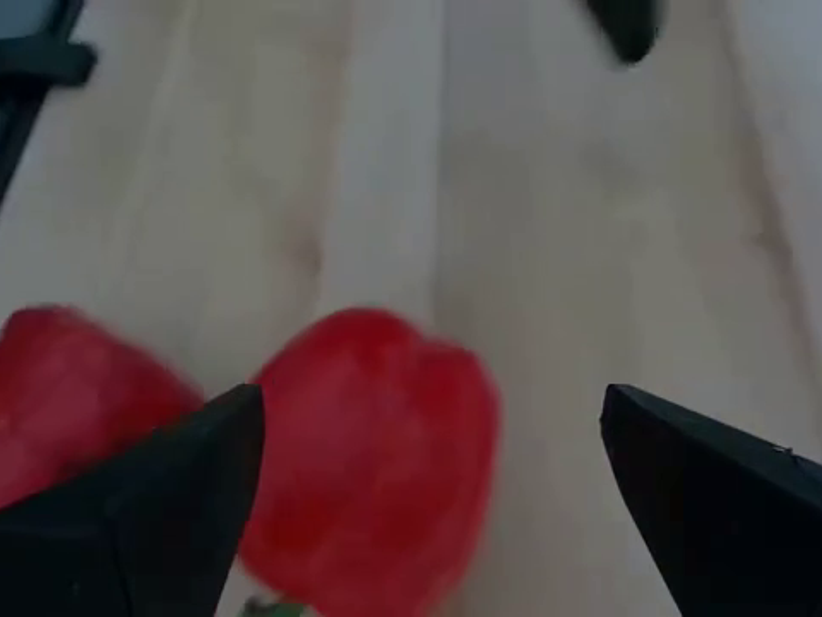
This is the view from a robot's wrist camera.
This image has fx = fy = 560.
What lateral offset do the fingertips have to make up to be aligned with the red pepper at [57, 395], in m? Best guess: 0.094 m left.
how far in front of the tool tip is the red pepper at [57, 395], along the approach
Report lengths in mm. The red pepper at [57, 395] is 28 mm ahead.
